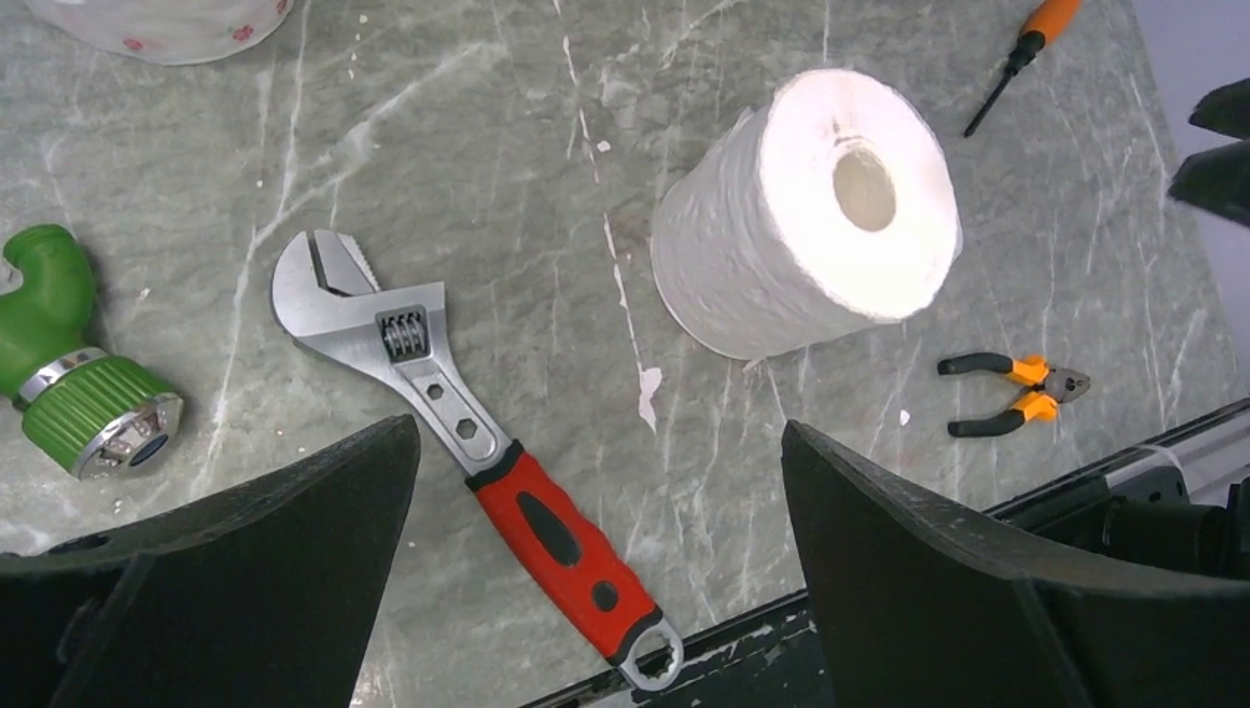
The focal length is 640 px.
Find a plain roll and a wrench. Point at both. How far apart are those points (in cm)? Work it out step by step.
Plain roll: pixel (805, 229), depth ~ 25.2 cm
Wrench: pixel (375, 328), depth ~ 26.4 cm
Difference in the image plane ~ 17.9 cm
Depth difference = 26.4 - 25.2 = 1.2 cm
Distance = sqrt(difference in the image plane**2 + depth difference**2) = sqrt(17.9**2 + 1.2**2) = 17.9 cm
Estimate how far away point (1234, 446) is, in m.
0.55
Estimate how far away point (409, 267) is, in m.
0.29
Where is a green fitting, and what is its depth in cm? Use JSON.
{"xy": [102, 409], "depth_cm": 20.4}
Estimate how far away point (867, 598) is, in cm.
10.0
